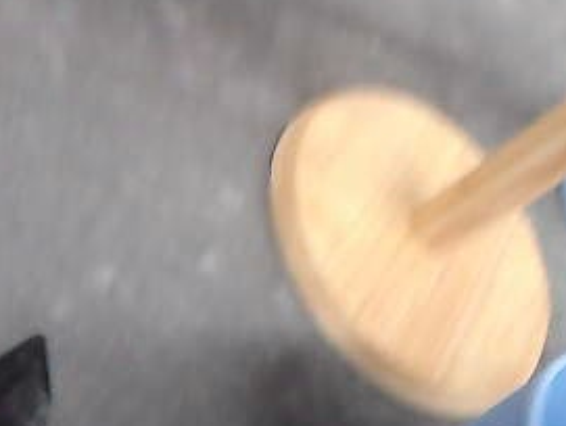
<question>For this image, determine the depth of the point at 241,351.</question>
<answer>34.5 centimetres</answer>
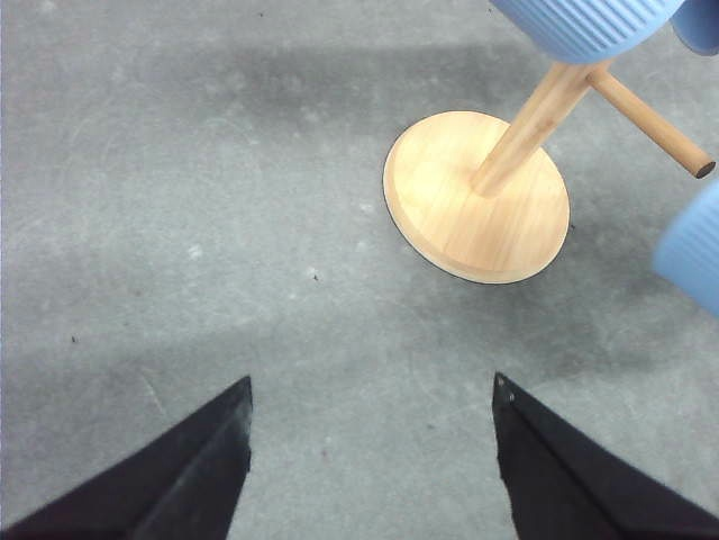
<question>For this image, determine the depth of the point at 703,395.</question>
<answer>38.2 centimetres</answer>
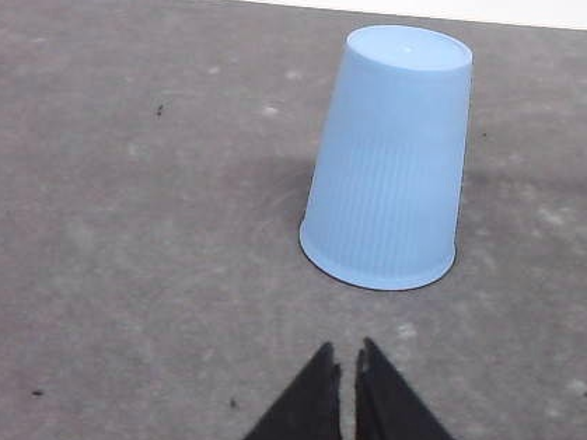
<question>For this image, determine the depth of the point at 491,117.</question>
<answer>49.3 centimetres</answer>
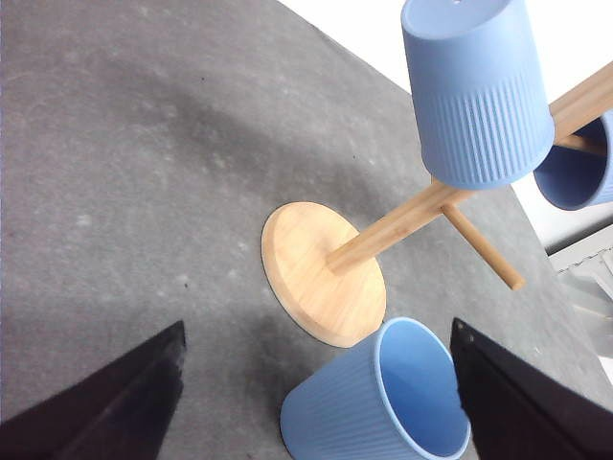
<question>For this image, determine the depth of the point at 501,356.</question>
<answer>10.4 centimetres</answer>
